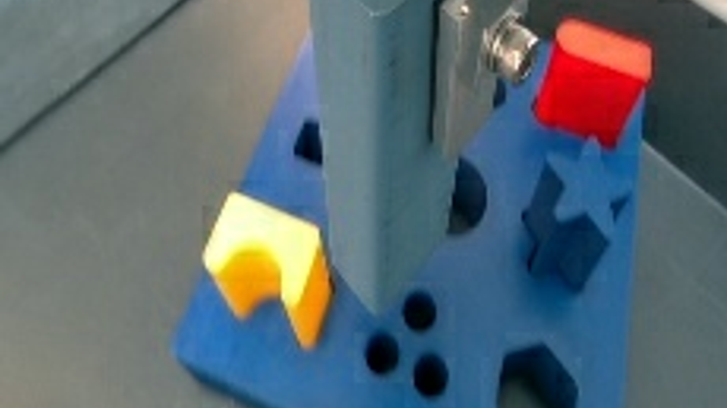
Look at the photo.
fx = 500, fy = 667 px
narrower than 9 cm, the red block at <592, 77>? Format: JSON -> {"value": true}
